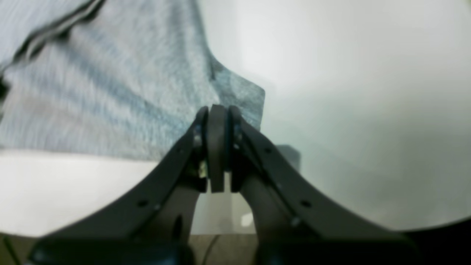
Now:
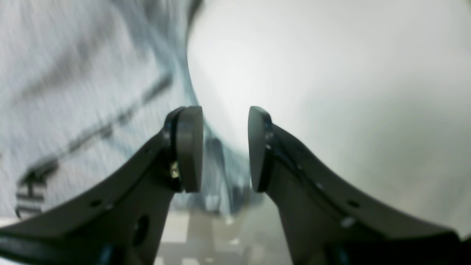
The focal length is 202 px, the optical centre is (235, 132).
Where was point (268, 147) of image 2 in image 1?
on the gripper
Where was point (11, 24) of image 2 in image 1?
out of view
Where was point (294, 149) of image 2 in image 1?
on the gripper
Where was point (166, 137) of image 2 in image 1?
on the gripper
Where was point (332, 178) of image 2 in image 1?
on the gripper
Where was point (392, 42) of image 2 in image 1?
out of view
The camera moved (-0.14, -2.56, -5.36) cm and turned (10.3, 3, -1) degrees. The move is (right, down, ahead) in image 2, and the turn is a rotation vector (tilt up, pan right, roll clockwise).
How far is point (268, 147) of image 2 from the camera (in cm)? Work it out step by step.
Same point in image 1: it moves with the camera, so can't triangulate
Depth ≈ 8.2 cm
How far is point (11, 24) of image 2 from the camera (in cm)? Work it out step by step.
Same point in image 1: out of view, so can't triangulate
Depth ≈ 19.5 cm
